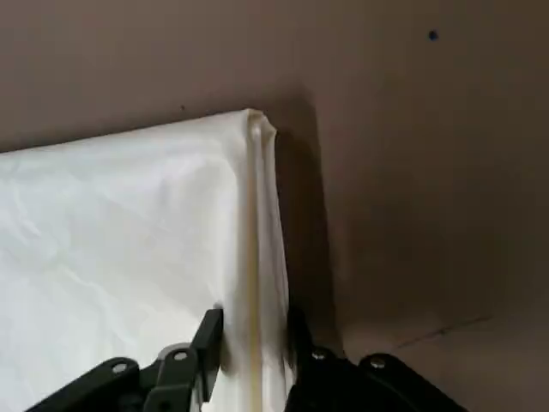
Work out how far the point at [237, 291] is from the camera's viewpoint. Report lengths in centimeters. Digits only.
13.1

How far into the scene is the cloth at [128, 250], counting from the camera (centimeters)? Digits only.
16.1

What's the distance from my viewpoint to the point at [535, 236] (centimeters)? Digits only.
11.4

